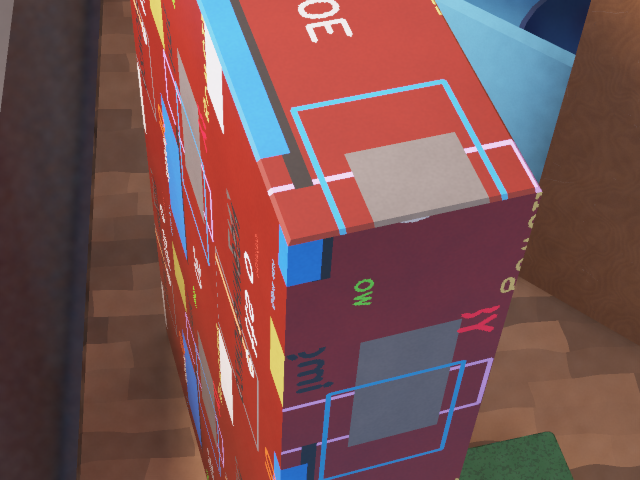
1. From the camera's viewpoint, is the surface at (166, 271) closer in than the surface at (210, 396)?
no
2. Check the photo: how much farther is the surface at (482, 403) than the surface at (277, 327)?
Approximately 293 millimetres.
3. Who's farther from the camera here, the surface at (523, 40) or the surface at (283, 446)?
My answer is the surface at (523, 40).
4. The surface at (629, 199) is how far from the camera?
It's roughly 504 millimetres from the lens.
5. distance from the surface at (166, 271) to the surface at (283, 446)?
Around 220 millimetres, point to point.
